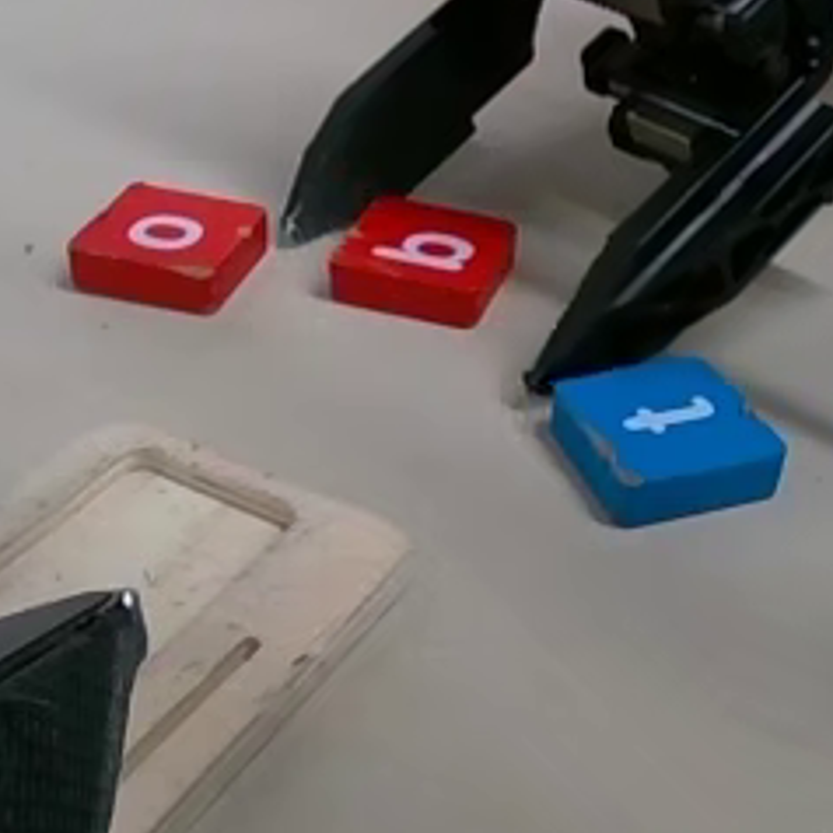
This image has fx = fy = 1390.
1. Tell me if the blue block seen at 666,446 would slide into a 2 cm opening without touching the sides. (Y/N)
N
2. How far away does the blue block seen at 666,446 sit from the point where this was shot, in cm? Round it. Leave out the unit.
22
